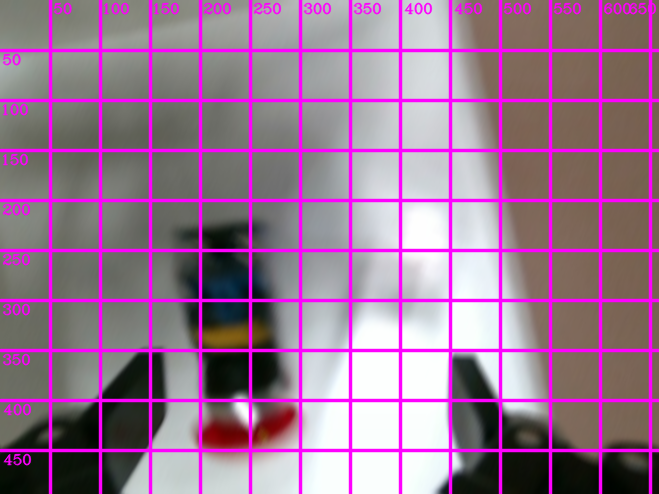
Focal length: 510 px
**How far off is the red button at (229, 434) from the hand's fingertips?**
5.8 centimetres

